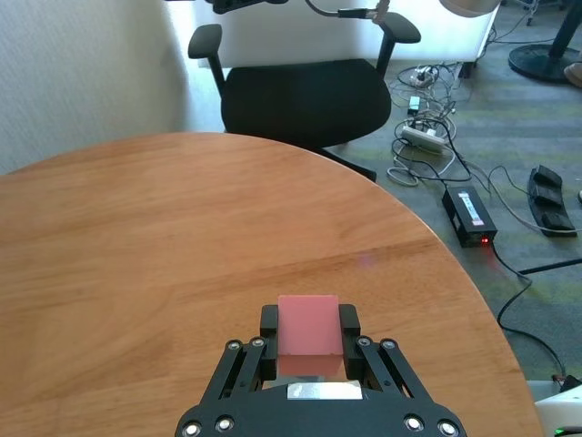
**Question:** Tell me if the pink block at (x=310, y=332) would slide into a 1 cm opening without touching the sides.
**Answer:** No

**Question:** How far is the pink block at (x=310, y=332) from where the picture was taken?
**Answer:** Roughly 0.163 m

